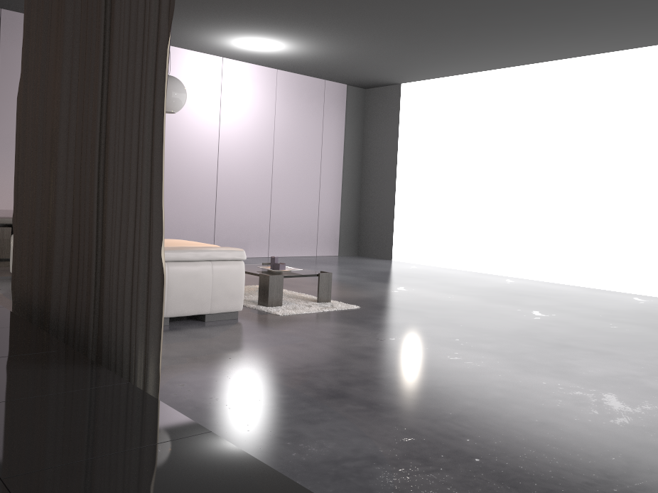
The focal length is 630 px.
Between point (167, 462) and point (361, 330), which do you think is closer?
point (167, 462)

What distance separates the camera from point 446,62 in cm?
885

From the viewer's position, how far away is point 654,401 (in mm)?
3194

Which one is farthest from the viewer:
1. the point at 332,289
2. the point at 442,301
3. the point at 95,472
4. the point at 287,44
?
the point at 287,44

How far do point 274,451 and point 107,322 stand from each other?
882 millimetres

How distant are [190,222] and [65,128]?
6.16 meters

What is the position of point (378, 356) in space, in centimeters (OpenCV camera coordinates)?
(30, 66, 384)

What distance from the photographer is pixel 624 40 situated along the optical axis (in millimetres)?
7255

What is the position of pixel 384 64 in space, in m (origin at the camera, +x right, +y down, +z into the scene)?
(0.81, -2.68, 9.14)

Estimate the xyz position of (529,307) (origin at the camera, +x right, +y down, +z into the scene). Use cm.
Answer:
(195, 59, 615)

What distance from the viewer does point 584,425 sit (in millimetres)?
2776

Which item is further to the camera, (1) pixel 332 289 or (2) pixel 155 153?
(1) pixel 332 289

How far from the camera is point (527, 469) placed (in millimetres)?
2267

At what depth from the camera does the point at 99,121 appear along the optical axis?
2666mm

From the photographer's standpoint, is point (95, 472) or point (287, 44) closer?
point (95, 472)

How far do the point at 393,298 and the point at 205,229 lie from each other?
3983 millimetres

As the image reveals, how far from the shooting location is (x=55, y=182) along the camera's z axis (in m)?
3.08

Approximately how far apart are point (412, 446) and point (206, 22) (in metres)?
6.31

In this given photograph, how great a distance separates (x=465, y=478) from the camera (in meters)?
2.17

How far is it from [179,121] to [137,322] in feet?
23.0

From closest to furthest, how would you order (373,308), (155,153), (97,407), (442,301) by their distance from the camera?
(97,407) → (155,153) → (373,308) → (442,301)

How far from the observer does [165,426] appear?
168 centimetres

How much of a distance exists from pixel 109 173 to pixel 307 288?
14.0ft
